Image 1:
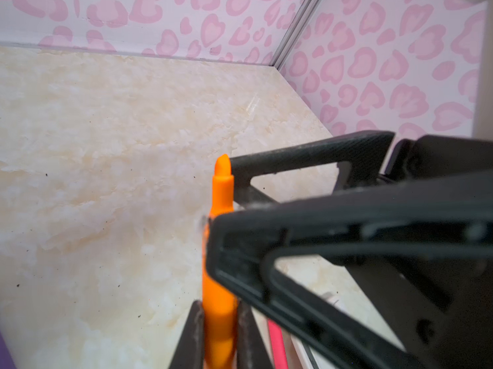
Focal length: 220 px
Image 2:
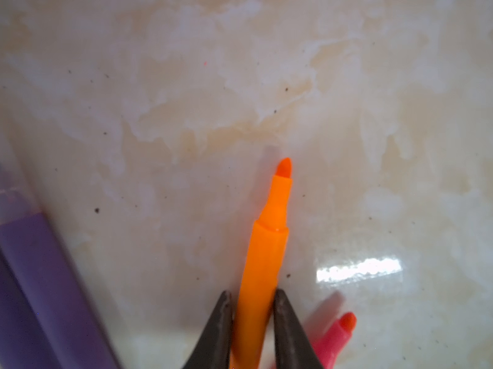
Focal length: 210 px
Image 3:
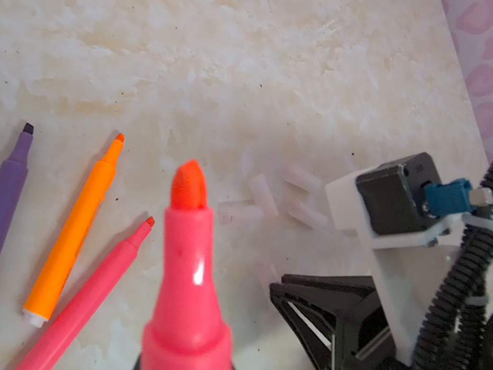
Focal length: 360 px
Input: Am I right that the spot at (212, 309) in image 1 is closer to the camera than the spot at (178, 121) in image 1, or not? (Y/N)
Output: Y
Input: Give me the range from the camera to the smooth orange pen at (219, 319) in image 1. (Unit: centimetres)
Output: From the lens, the smooth orange pen at (219, 319) in image 1 is about 7.5 centimeters away.
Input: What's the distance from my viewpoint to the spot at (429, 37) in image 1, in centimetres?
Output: The scene depth at the spot at (429, 37) in image 1 is 55.7 centimeters.
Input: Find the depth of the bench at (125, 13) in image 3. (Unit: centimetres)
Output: Looking through the camera, the bench at (125, 13) in image 3 is about 26.8 centimeters away.
